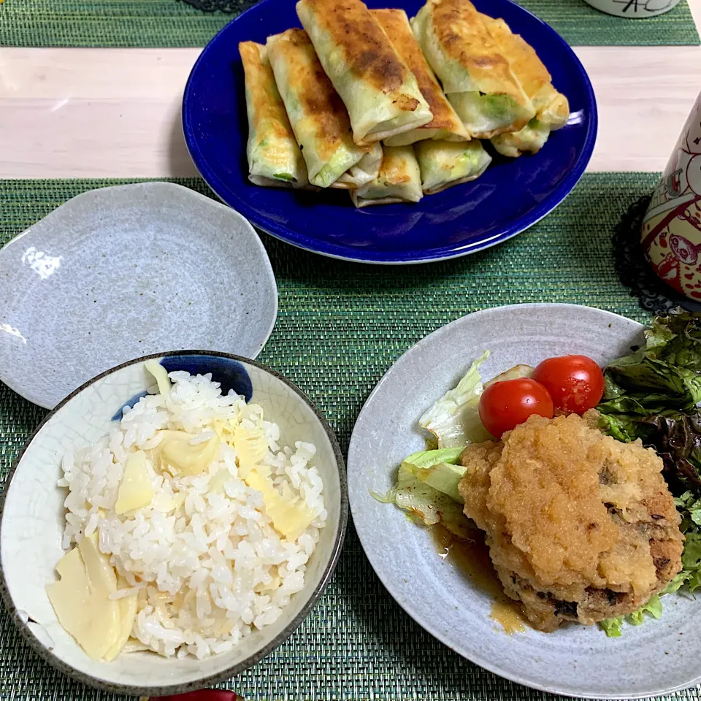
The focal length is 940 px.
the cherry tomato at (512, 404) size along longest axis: 1.1 in
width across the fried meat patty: 2.7 in
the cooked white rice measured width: 3.5 in
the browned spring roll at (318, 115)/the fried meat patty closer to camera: the fried meat patty
